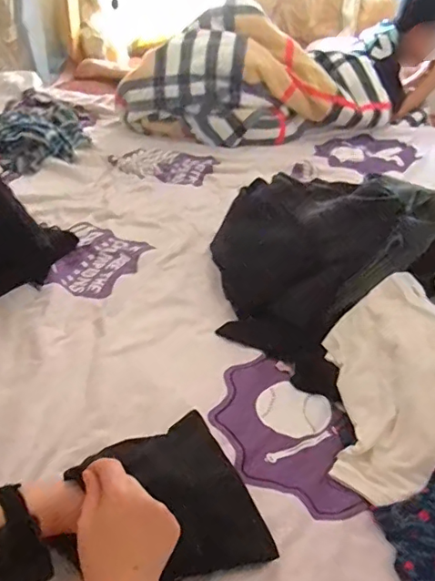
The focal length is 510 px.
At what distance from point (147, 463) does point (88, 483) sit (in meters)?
0.112

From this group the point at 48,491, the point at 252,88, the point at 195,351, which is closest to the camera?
the point at 48,491

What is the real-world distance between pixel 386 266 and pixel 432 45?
1.406 m

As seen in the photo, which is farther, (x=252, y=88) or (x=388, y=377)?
(x=252, y=88)

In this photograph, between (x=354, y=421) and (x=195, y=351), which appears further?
(x=195, y=351)

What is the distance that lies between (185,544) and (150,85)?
1.278m

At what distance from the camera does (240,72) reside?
4.688 ft

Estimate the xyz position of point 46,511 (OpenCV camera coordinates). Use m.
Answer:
(-0.156, 0.202, 0.442)

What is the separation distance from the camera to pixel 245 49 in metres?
1.421

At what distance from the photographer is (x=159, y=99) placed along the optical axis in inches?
58.17

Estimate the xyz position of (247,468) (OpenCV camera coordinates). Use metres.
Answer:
(0.036, 0.219, 0.598)

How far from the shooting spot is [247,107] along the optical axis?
1487 mm

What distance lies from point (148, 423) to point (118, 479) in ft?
0.749

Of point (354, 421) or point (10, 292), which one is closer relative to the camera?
point (354, 421)

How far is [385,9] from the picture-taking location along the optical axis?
2173 millimetres

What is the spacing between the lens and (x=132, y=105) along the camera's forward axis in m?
1.510

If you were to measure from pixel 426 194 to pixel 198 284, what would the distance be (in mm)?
404

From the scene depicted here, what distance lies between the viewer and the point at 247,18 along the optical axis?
4.884 ft

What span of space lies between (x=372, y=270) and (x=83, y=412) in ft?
1.529

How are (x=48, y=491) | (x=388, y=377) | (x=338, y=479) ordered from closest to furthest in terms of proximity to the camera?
(x=48, y=491) < (x=338, y=479) < (x=388, y=377)

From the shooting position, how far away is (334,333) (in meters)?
0.763

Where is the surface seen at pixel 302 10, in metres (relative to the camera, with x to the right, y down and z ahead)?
(0.347, -1.125, 2.201)

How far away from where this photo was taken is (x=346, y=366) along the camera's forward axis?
2.310 ft
